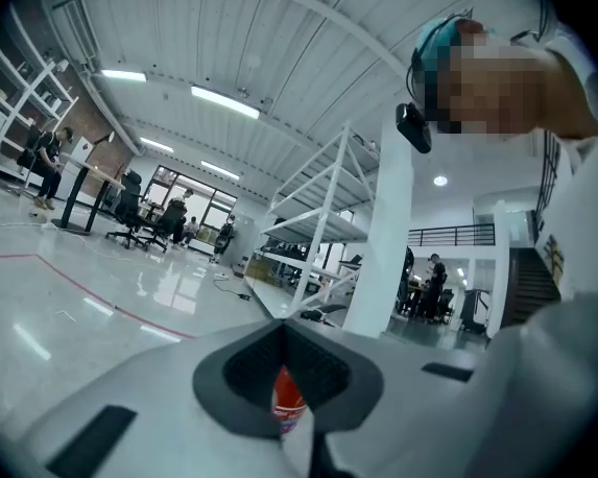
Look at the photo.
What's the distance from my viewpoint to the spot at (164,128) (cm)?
Around 282.8 cm.
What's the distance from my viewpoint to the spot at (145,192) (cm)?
Around 359.8 cm.
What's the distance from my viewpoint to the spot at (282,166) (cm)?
Around 373.7 cm.
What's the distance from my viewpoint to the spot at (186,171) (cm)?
Around 417.0 cm.
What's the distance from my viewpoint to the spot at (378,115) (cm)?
Around 179.5 cm.
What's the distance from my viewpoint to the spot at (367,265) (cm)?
Around 109.8 cm.
